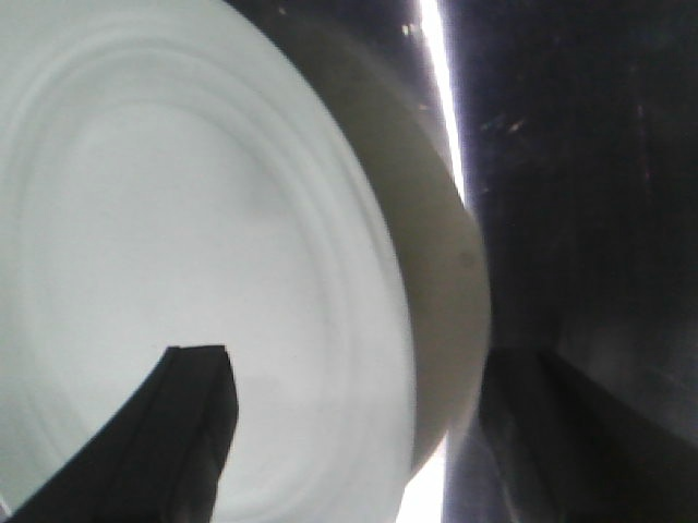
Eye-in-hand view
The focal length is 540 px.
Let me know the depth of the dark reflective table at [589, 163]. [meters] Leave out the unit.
0.125
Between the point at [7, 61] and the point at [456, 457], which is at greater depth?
point at [7, 61]
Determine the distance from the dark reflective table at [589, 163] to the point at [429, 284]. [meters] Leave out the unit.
0.047
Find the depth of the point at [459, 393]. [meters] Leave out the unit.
0.150
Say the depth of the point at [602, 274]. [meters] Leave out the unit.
0.128
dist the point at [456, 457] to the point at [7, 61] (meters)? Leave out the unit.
0.203
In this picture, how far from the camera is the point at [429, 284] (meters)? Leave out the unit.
0.138
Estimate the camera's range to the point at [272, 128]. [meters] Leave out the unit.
0.146
